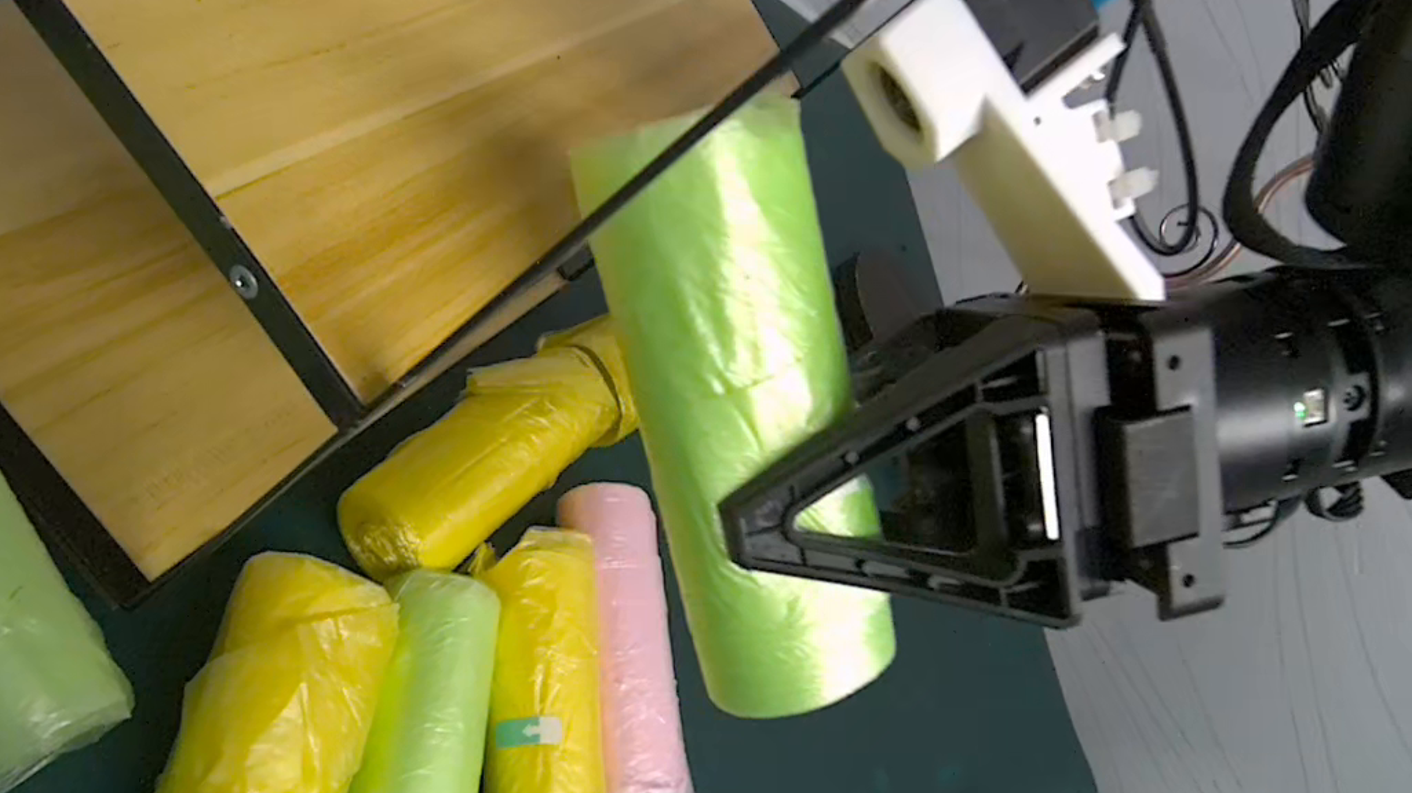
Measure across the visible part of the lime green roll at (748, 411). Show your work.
Real size ≈ 4.8 cm
Edge pixels: (642, 432), (850, 391)
Apparent size = √((850 - 642)² + (432 - 391)²) = 212 px
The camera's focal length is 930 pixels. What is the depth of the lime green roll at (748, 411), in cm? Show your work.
Distance from the camera = focal length × real size / apparent size = 930 × 4.8 / 212 = 21.1 cm
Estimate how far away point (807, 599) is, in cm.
21.0
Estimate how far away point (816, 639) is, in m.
0.21
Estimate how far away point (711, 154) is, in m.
0.19
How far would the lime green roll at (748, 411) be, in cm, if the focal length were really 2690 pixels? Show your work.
Distance from the camera = focal length × real size / apparent size = 2690 × 4.8 / 212 = 60.9 cm
